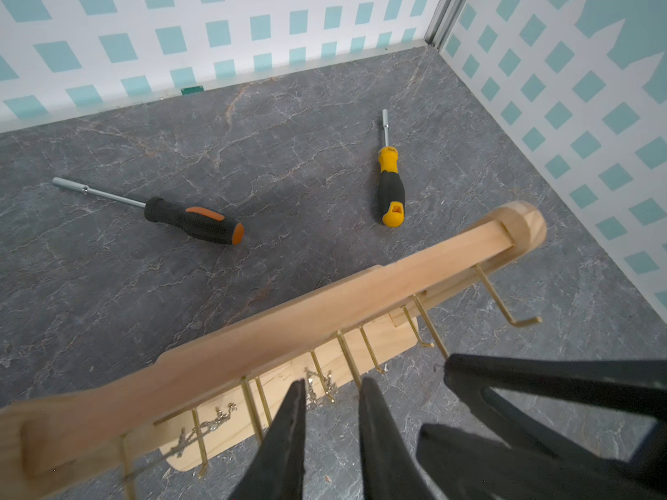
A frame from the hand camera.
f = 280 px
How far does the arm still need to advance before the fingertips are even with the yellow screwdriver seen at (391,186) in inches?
11.0 in.
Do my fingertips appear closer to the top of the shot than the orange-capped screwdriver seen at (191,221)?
No.
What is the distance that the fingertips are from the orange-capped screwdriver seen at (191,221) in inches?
Around 9.4 in to the orange-capped screwdriver seen at (191,221).
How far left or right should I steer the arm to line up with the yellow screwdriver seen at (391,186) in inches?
For the yellow screwdriver seen at (391,186): 2.9 in right.
